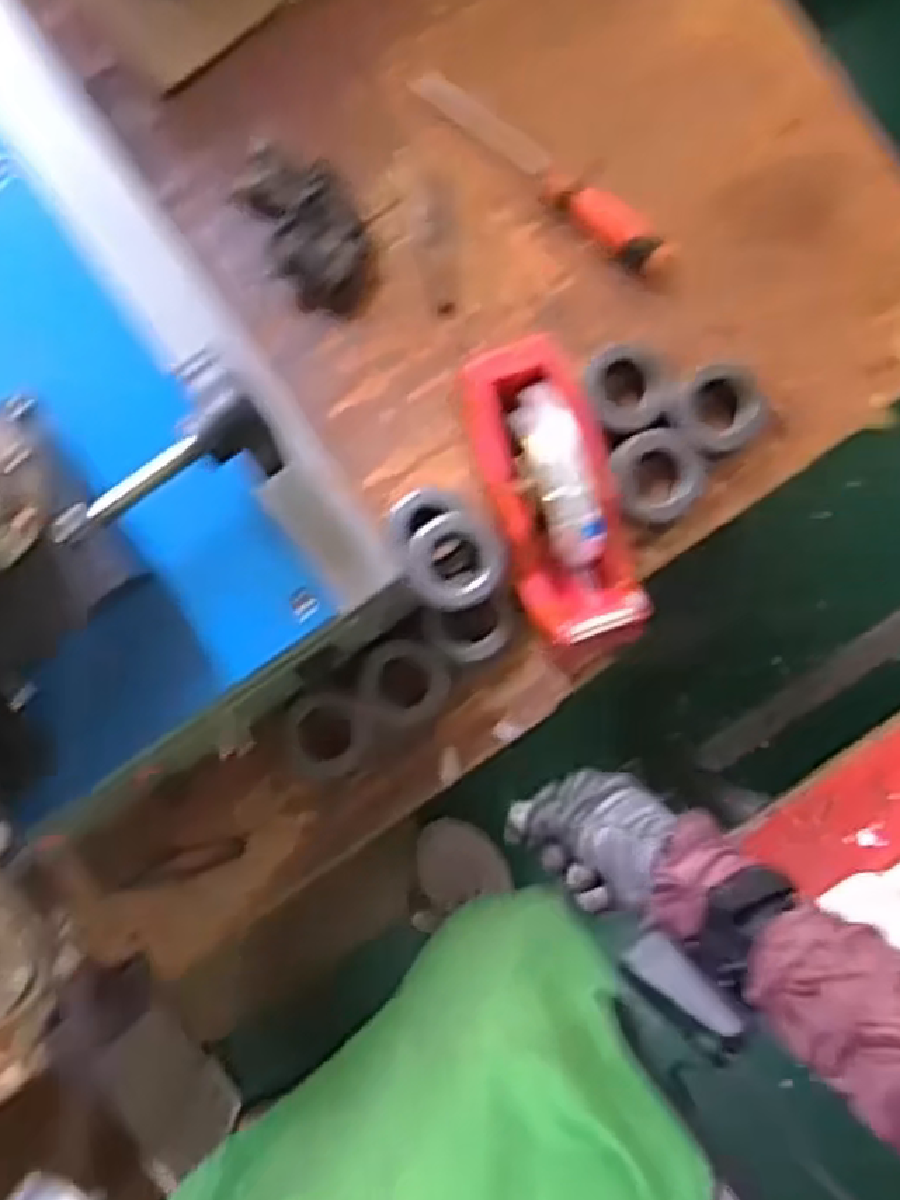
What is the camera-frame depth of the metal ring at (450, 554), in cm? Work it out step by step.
Edge pixels: (456, 510), (456, 610)
True size parallel to the image plane ≈ 6.6 cm
Size in the image = 610 - 510 = 100 px
Focal length ≈ 1070 px
Distance from the camera = focal length * true size / size in the image = 1070 * 6.6 / 100 = 70.6 cm
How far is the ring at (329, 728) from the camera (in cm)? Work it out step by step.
Edge pixels: (325, 687), (325, 779)
True size parallel to the image plane ≈ 6.3 cm
Size in the image = 779 - 687 = 92 px
Distance from the camera = focal length * true size / size in the image = 1070 * 6.3 / 92 = 73.3 cm
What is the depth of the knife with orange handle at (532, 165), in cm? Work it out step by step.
Edge pixels: (420, 76), (665, 268)
True size parallel to the image plane ≈ 21.0 cm
Size in the image = sqrt((665 - 420)^2 + (268 - 76)^2) = 311 px
Distance from the camera = focal length * true size / size in the image = 1070 * 21.0 / 311 = 72.3 cm
